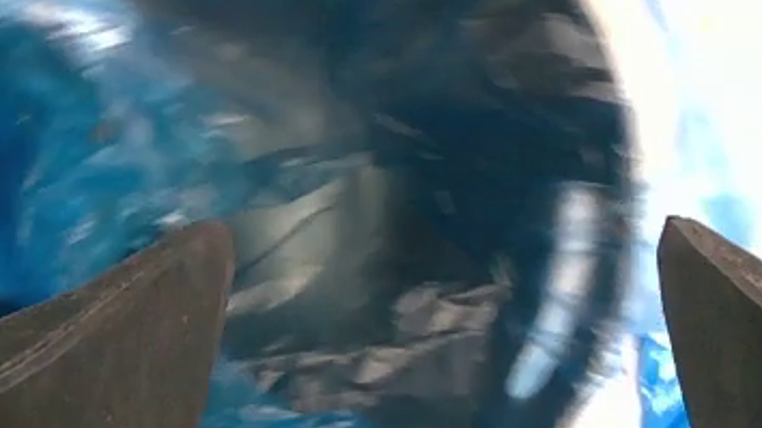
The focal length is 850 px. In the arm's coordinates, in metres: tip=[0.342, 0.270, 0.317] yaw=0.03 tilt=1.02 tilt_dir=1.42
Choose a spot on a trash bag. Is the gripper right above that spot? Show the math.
Trash bag: pixel (422, 140)
Going straight down, the gripper lands at: (328, 235)
Gap right in the picture ≈ 0.026 m
Gap up in the picture ≈ 0.030 m
Picture right, in the arm's axes = (cos(yaw), sin(yaw)) = (cos(0.03), sin(0.03)) = (1.000, 0.030)
Picture up, in the arm's axes = (-sin(yaw), cos(yaw)) = (-0.030, 1.000)
Move = gap right · picture right + gap up · picture up = 0.026 · (1.000, 0.030) + 0.030 · (-0.030, 1.000) = (0.025, 0.031) m
Target = tip + move = (0.342, 0.270) + (0.025, 0.031) = (0.367, 0.301) m
Length of the move = √(0.025² + 0.031²) = 0.040 m
Lined up (within 0.02 m)? 0.040 ≥ 0.02, so no
